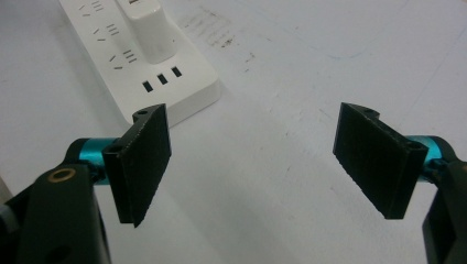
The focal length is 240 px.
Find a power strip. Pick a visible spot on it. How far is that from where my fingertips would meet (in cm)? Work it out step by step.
Where the fingertips would meet: pixel (252, 145), depth ≈ 11.2 cm
Power strip: pixel (154, 69), depth ≈ 21.1 cm
Forward = object depth − fingertip depth = 21.1 − 11.2 = 9.9 cm
Right of the fingertips ≈ -7.8 cm
Down from the fingertips ≈ -6.1 cm
Total distance = √(forward² + right² + down²) = √(9.9² + (-7.8)² + (-6.1)²) = 14.0 cm
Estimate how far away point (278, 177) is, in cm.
19.9
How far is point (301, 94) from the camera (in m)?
0.237
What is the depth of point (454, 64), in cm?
25.6
